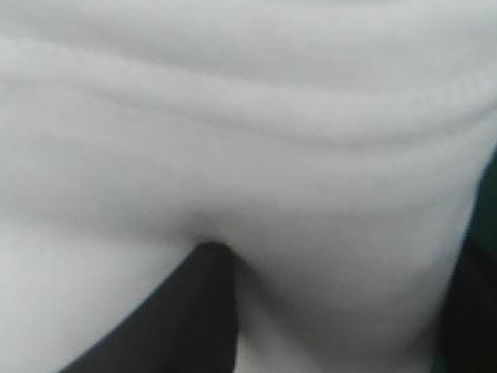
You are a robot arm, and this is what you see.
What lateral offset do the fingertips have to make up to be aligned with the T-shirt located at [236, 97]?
left 0.6 in
